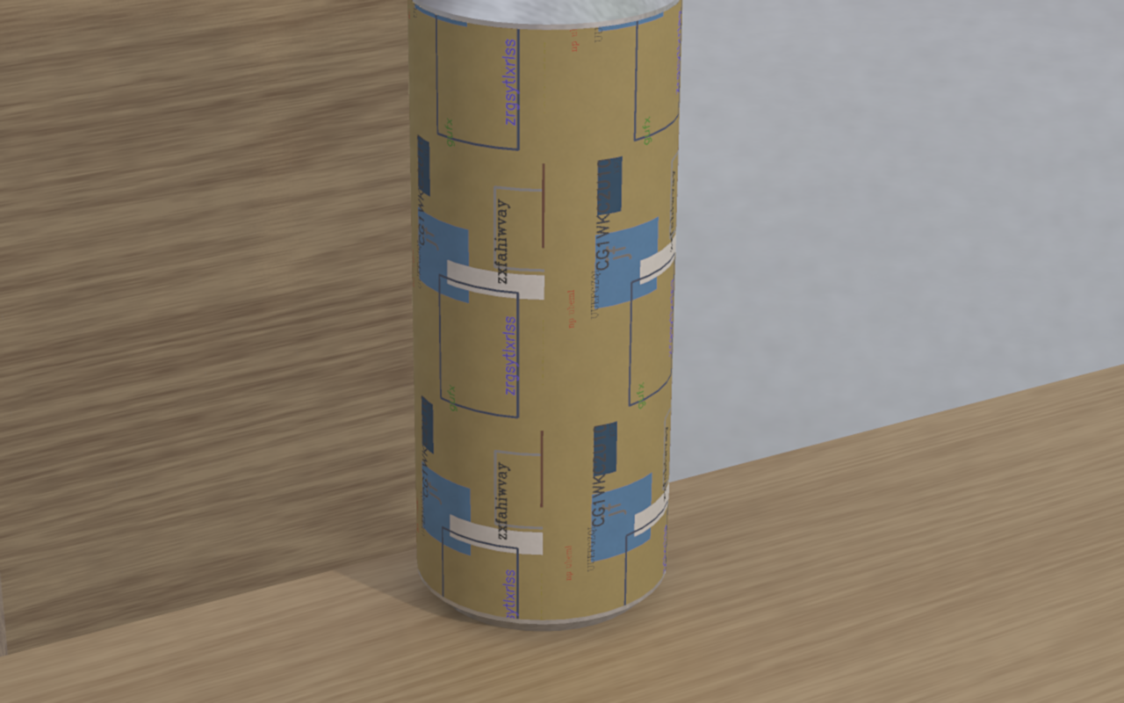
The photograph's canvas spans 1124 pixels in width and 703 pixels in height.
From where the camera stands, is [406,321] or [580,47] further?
[406,321]

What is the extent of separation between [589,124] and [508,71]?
0.72 inches

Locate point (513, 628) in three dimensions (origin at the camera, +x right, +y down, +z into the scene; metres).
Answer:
(-0.010, 0.057, 0.525)

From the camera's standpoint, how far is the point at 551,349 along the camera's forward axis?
49.5cm

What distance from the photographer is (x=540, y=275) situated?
488 mm

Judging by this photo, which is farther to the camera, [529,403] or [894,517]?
[894,517]

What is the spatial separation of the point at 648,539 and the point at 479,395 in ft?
0.166

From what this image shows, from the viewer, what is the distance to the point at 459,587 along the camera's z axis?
52.2 centimetres

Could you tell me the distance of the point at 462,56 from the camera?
0.476 metres

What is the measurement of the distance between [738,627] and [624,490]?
0.130 ft

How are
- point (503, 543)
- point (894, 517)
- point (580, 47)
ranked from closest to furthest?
point (580, 47), point (503, 543), point (894, 517)

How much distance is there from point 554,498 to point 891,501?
0.105 meters

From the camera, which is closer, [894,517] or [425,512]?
[425,512]

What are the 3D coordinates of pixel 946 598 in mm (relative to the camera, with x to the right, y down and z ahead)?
(81, 52, 538)

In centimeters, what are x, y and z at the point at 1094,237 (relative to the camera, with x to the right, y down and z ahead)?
(56.8, -12.1, 272.7)

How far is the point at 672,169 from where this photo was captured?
0.498 meters

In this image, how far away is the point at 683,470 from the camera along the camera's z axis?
2.209 metres

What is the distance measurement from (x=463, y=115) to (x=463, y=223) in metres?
0.022

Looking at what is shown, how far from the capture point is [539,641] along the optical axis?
0.521 metres

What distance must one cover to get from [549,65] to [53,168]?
1.159m

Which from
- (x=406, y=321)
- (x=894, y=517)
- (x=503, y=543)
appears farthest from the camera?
(x=406, y=321)

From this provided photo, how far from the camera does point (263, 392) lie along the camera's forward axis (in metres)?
1.722

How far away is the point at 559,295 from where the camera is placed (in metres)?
0.490
